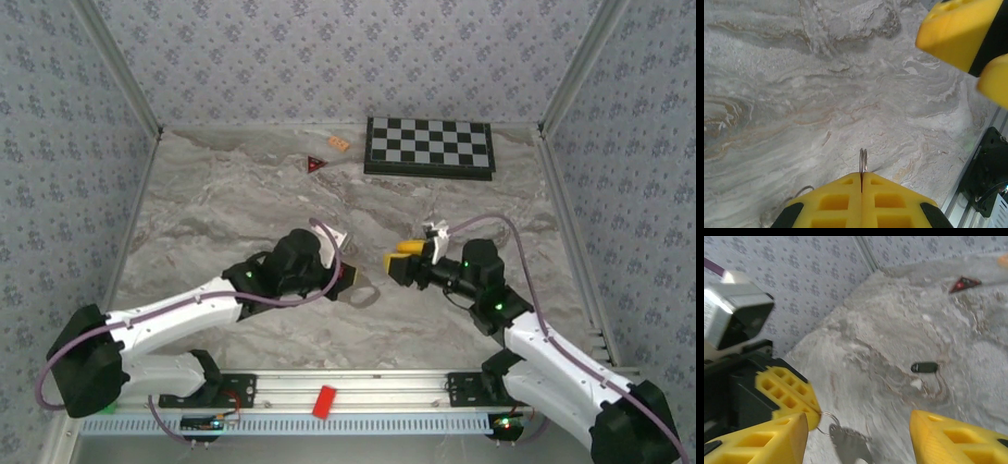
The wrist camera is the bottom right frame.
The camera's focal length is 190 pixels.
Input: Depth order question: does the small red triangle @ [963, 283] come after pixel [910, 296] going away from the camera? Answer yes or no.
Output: No
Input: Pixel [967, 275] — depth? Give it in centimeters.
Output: 45.2 centimeters
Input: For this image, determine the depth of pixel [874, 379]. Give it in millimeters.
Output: 377 millimeters
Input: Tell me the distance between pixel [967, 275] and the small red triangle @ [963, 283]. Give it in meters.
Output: 0.047 meters
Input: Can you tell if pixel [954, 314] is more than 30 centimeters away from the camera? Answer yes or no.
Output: Yes
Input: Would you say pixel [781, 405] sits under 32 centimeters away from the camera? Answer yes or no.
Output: Yes
